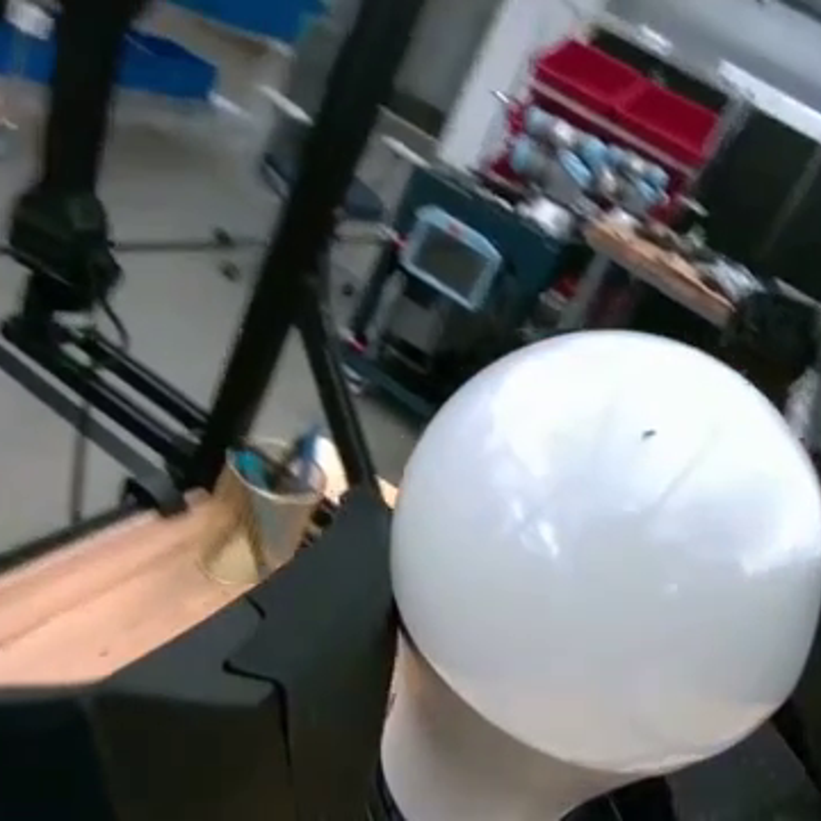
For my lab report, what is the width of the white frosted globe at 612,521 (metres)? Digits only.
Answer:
0.052
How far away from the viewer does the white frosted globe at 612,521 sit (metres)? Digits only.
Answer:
0.083
